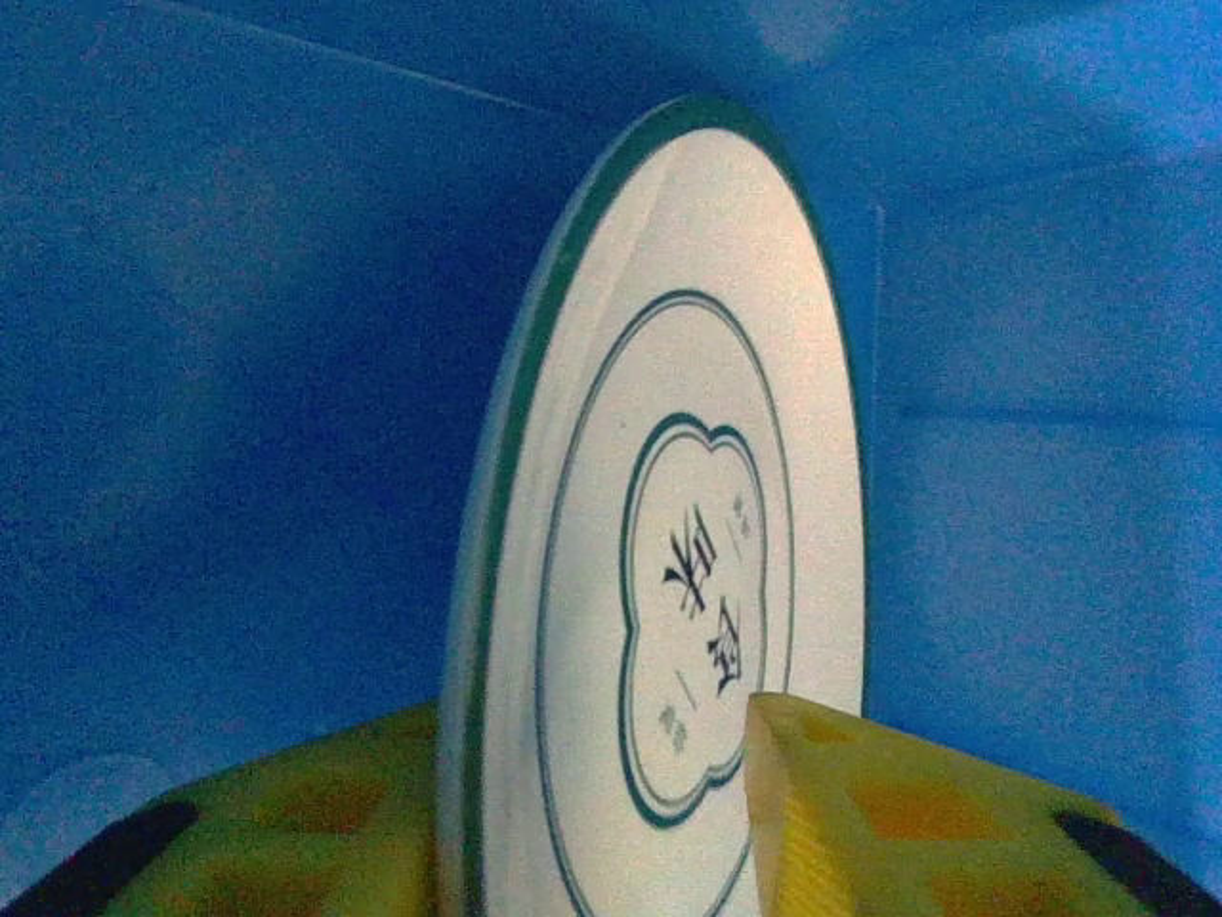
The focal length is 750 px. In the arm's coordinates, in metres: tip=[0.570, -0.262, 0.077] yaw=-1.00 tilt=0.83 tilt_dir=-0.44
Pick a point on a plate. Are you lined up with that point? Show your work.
Plate: at (669, 384)
Going straight down, the gripper lands at: (590, 716)
Offset right in the image ≈ 0.022 m
Offset up in the image ≈ 0.044 m
Image right, in the arm's axes = (cos(yaw), sin(yaw)) = (cos(-1.00), sin(-1.00)) = (0.540, -0.841)
Image up, in the arm's axes = (-sin(yaw), cos(yaw)) = (0.841, 0.540)
Move = offset right × image right + offset up × image up = 0.022 × (0.540, -0.841) + 0.044 × (0.841, 0.540) = (0.049, 0.005) m
New position = tip + move = (0.570, -0.262) + (0.049, 0.005) = (0.619, -0.257) m
Distance to move = √(0.049² + 0.005²) = 0.049 m
Lined up (within 0.02 m)? 0.049 ≥ 0.02, so no
